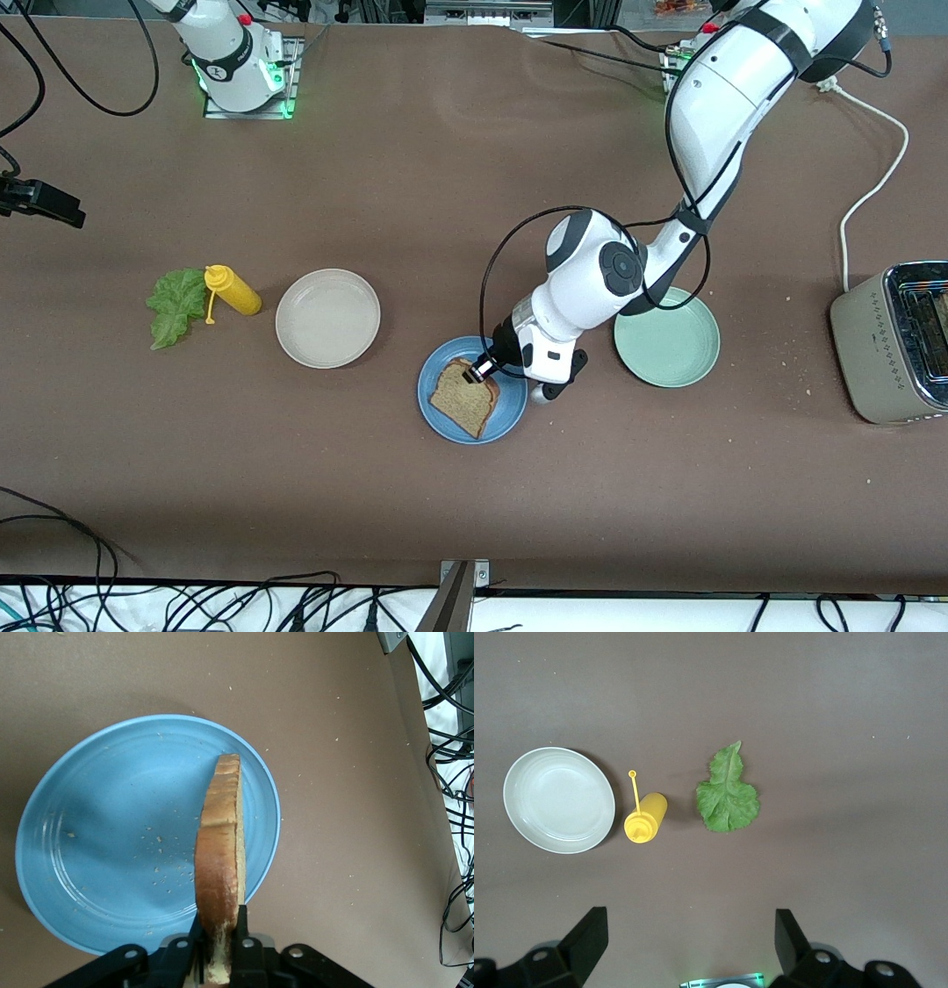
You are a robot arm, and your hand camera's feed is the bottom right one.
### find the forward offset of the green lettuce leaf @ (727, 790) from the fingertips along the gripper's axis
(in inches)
14.4

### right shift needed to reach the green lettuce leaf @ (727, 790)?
yep

